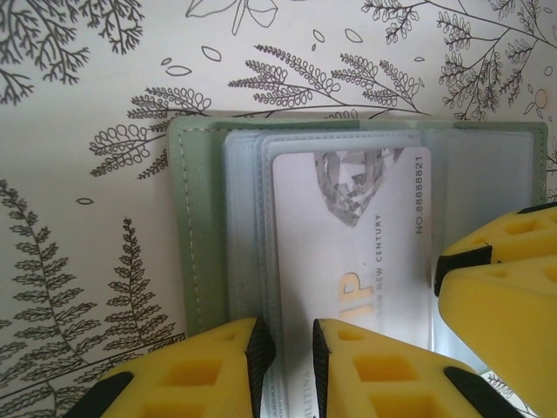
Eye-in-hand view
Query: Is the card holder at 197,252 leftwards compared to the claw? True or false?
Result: True.
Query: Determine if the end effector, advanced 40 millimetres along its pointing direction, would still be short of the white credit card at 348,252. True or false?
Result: False.
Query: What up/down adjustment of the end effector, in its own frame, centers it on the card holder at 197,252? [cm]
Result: Up by 2.2 centimetres.
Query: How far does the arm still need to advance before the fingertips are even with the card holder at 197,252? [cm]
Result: Around 0.7 centimetres.
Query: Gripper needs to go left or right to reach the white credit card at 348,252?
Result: Right.
